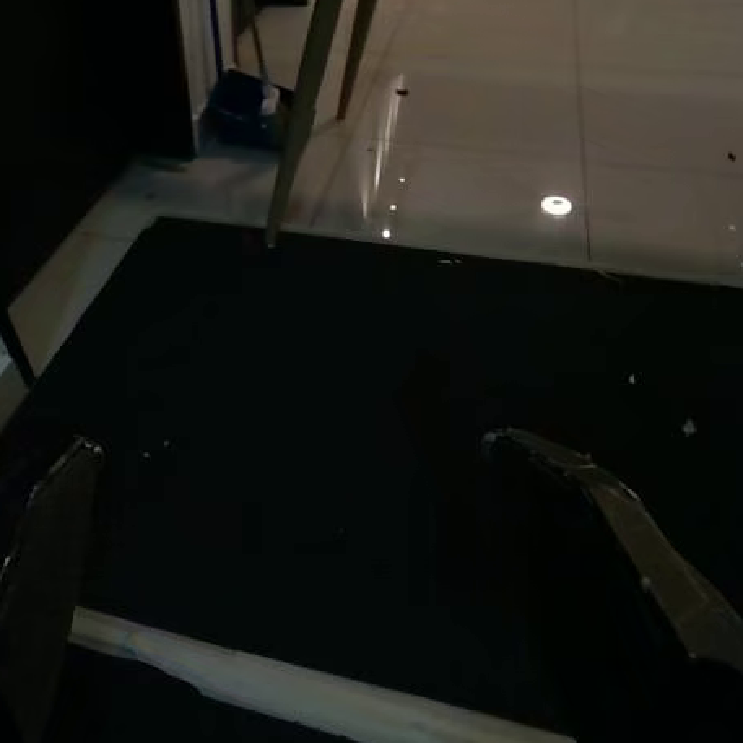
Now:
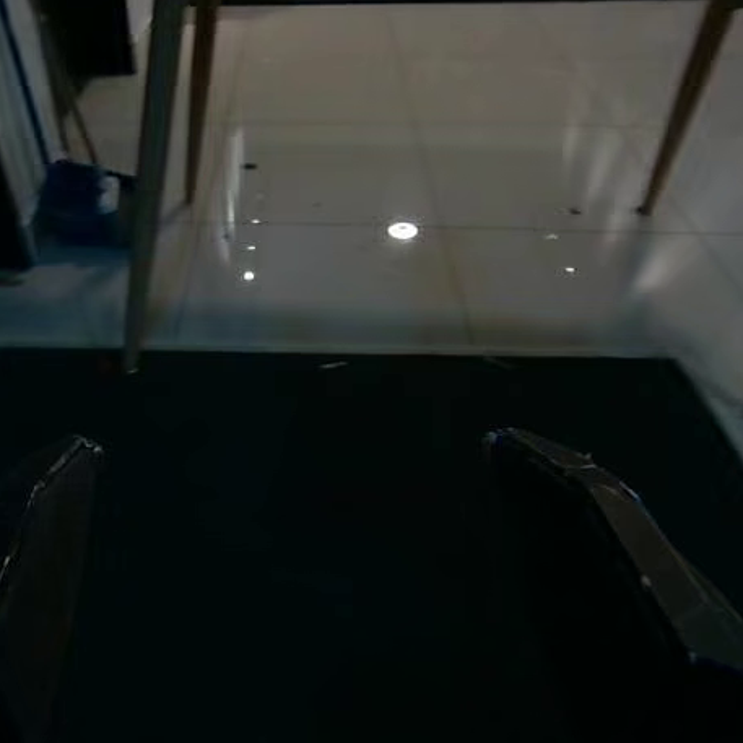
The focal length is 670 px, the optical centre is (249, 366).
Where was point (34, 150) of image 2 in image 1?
[212, 56]
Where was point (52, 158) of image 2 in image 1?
[225, 66]
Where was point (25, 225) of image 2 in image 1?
[194, 120]
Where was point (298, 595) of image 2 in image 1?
[389, 427]
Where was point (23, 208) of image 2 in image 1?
[195, 105]
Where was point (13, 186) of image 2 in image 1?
[191, 81]
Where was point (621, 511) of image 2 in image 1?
on the gripper
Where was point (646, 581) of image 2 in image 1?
on the gripper
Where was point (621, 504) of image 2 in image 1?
on the gripper
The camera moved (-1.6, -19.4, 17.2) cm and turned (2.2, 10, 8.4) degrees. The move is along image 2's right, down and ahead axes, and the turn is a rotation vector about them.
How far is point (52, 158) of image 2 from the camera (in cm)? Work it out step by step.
Match in image 1: (225, 66)
Lens distortion: small
Without the rotation = (225, 66) rotated by (-2.2, -10, -8.4) degrees = (65, 104)
Shift in y = 104 - 158 = -54 px
Pixels from centre = 104 - 366 = -262 px
Depth = (focal length * move down - pixels from centre * move ahead) / shift = (670 * (-19.4) - (-262) * 17.2) / (-54) = (-12998 - (-4506.4)) / (-54) = -8491.6 / (-54) = 157.3 cm
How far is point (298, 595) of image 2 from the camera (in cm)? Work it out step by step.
Match in image 1: (389, 427)
Lens distortion: small
Without the rotation = (389, 427) rotated by (-2.2, -10, -8.4) degrees = (280, 439)
Shift in y = 439 - 595 = -156 px
Pixels from centre = 439 - 366 = 73 px
Depth = (focal length * move down - pixels from centre * move ahead) / shift = (670 * (-19.4) - 73 * 17.2) / (-156) = (-12998 - 1255.6) / (-156) = -14253.6 / (-156) = 91.4 cm
